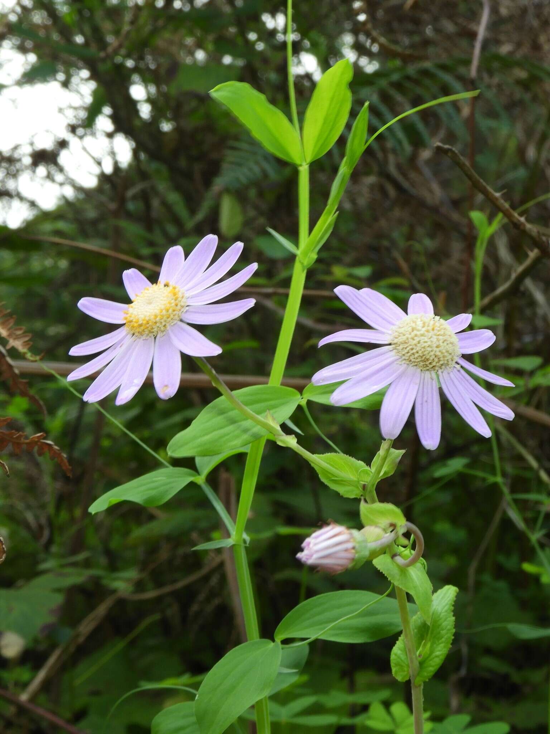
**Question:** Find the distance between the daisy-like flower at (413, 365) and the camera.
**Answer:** Somewhere near 0.202 metres.

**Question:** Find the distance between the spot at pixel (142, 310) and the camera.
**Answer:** Somewhere near 0.210 metres.

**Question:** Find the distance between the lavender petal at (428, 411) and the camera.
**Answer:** Somewhere near 0.193 metres.

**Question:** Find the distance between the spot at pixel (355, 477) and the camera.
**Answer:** Somewhere near 0.200 metres.

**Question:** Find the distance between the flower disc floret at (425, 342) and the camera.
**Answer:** Somewhere near 0.202 metres.

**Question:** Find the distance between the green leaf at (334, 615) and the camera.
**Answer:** Somewhere near 0.221 metres.

